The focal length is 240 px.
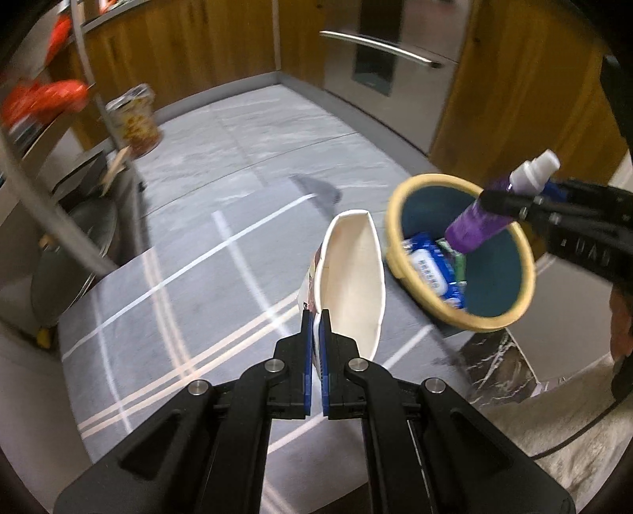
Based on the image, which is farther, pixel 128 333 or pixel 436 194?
pixel 436 194

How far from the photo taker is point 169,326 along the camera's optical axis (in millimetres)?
257

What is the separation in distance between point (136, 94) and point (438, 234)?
1214 mm

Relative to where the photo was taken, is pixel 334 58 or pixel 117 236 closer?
pixel 117 236

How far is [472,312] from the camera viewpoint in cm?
38.5

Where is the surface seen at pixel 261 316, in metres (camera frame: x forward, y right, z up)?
(0.269, -0.059, -0.065)

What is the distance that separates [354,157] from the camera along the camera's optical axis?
2.578 feet

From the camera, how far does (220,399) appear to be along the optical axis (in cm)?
6.3

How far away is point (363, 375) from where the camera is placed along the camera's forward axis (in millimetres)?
70

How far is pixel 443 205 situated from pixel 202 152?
86.1 cm

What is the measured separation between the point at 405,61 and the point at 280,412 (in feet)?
2.588

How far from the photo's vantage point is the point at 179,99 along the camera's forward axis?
0.950 meters

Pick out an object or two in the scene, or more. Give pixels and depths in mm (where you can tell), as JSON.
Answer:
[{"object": "bottle", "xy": [483, 222], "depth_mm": 150}, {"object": "pale fluffy mat", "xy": [554, 427]}, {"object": "bin", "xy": [526, 284]}, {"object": "squashed white paper cup", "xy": [352, 277]}, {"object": "rug", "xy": [178, 300], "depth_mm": 274}]

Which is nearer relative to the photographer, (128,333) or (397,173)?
(128,333)

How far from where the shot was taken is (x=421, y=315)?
0.262 m

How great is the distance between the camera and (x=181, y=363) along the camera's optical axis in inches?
9.25

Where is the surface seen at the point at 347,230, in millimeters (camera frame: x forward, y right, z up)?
(124, 17, 15)

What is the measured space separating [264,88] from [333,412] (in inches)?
61.73
